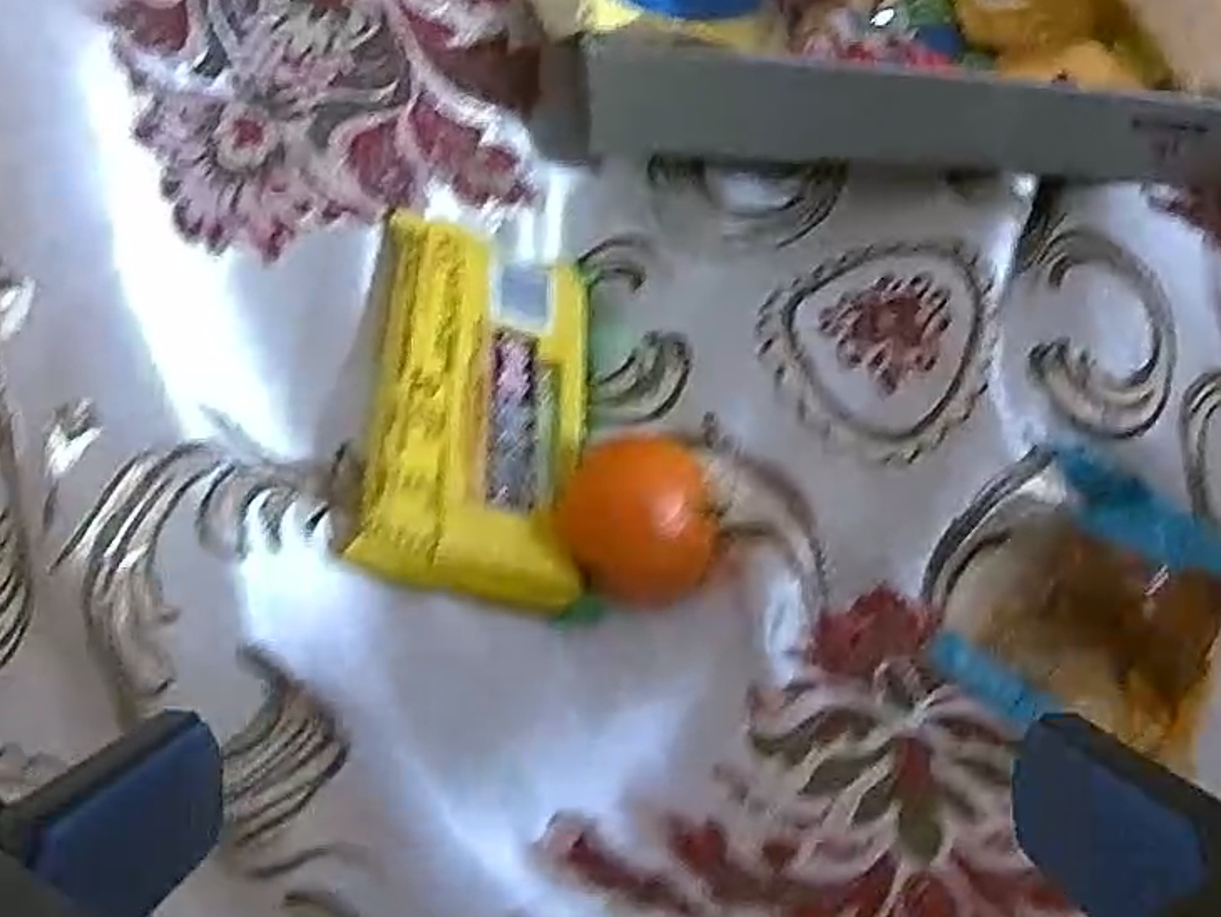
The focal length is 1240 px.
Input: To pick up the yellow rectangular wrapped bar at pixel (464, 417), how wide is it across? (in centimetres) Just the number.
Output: 5.3
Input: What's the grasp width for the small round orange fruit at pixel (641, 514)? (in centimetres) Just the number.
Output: 3.6
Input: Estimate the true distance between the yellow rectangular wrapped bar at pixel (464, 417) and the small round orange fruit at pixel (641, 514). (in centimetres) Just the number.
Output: 4.8
